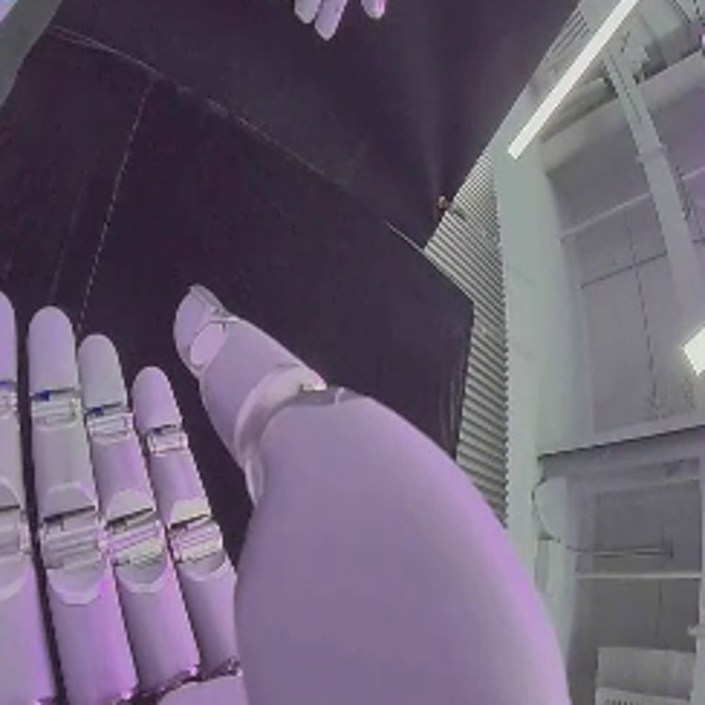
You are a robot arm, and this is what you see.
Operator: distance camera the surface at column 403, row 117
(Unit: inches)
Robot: 40.0 inches
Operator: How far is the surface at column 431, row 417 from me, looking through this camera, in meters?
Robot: 1.207 meters
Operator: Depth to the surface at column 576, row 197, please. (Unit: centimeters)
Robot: 266.2 centimeters
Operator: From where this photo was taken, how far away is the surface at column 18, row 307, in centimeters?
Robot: 56.9 centimeters
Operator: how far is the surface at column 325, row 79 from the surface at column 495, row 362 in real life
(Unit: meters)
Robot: 1.198 meters
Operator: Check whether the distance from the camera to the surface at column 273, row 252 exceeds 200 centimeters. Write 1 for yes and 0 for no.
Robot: 0
